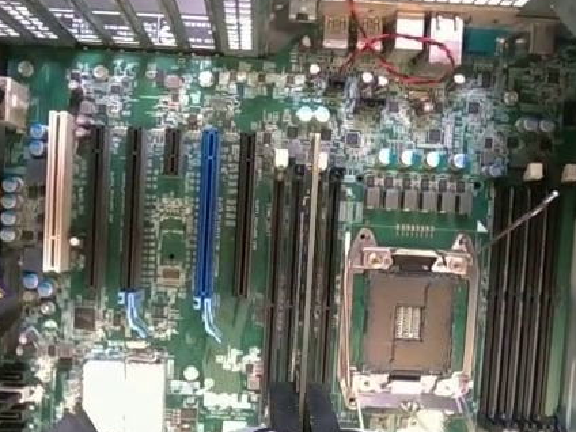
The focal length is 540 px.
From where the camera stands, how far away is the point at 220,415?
293mm

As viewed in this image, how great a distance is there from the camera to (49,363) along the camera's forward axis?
0.940ft

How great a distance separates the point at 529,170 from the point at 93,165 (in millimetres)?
231

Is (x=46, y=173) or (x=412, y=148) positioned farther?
(x=412, y=148)

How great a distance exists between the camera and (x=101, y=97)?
0.291 meters

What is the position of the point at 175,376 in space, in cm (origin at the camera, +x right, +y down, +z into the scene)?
(-6.3, 9.0, 29.2)

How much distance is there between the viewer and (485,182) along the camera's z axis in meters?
0.307

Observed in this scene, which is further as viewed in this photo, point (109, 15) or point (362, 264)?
point (362, 264)

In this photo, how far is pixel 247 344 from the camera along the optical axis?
0.296 meters

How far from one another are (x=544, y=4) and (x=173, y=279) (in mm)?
231

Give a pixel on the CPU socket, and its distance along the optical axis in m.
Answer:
(408, 319), 0.302 m

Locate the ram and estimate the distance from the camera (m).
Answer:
(306,254), 0.291 m

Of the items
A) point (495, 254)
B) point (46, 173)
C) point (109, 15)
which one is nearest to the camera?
point (109, 15)

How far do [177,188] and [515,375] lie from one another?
0.219 meters

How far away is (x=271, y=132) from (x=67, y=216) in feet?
0.394

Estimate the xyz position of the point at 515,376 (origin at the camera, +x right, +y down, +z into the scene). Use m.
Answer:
(0.130, 0.092, 0.308)

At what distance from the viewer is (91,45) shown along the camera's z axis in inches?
11.35

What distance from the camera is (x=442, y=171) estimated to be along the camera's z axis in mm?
305

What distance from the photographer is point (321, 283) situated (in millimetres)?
297
